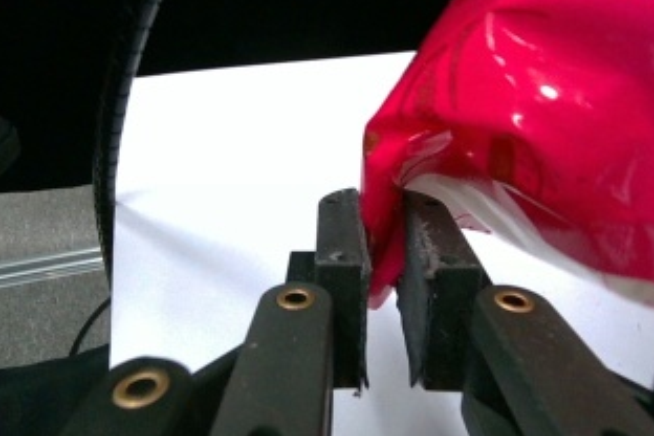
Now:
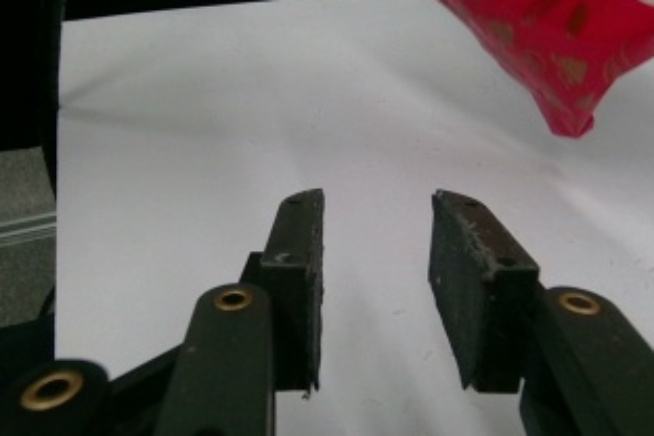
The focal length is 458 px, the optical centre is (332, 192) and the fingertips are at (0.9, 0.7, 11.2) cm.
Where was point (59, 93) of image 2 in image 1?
[119, 151]
